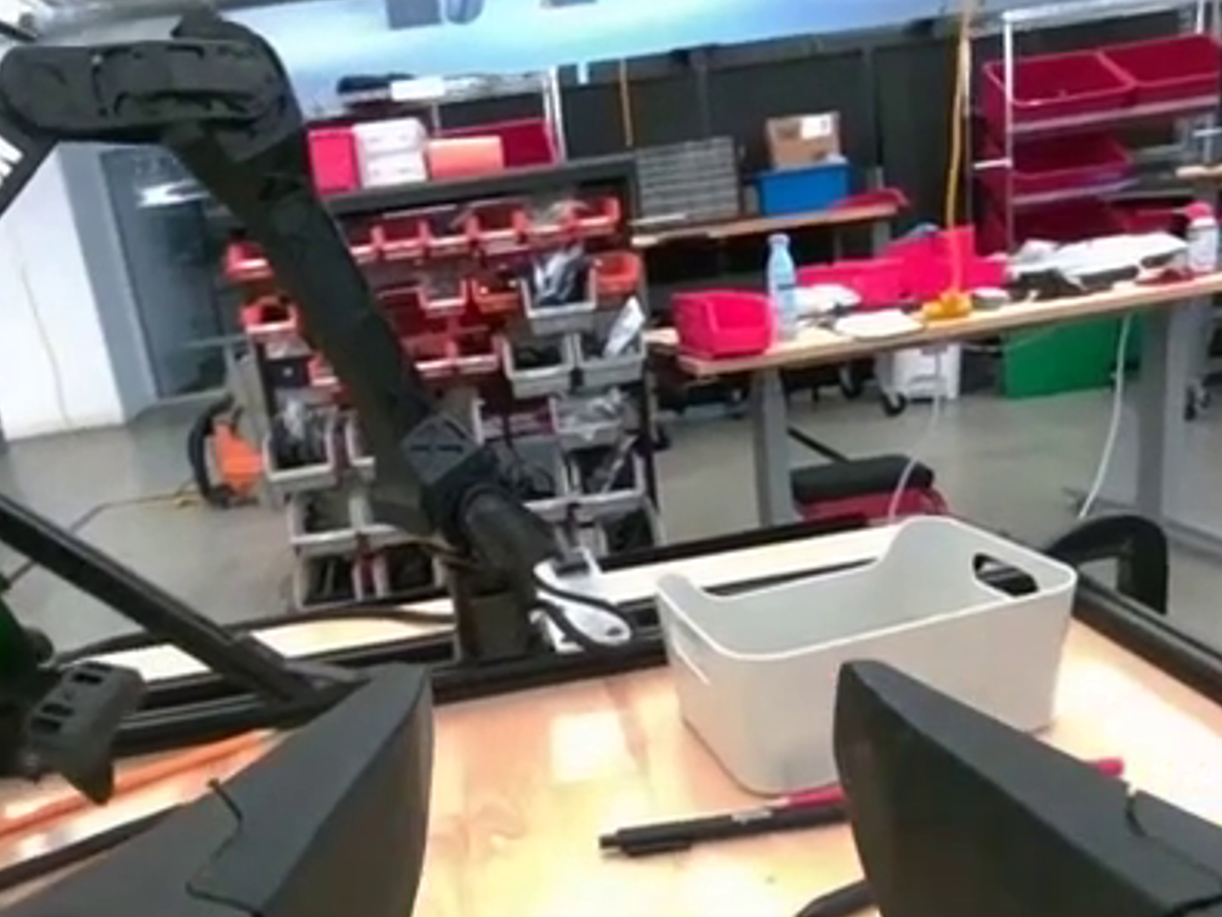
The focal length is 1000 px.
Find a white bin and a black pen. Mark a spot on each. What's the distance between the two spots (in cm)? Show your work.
White bin: pixel (967, 637), depth ≈ 48.1 cm
Black pen: pixel (822, 903), depth ≈ 41.1 cm
Gap across the image ≈ 13.7 cm
Depth gap = 48.1 − 41.1 = 7.0 cm
Total distance = √(gap across the image² + depth gap²) = √(13.7² + 7.0²) = 15.4 cm
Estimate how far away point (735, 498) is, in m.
3.276
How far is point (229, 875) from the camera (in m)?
0.061
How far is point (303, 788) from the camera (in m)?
0.074
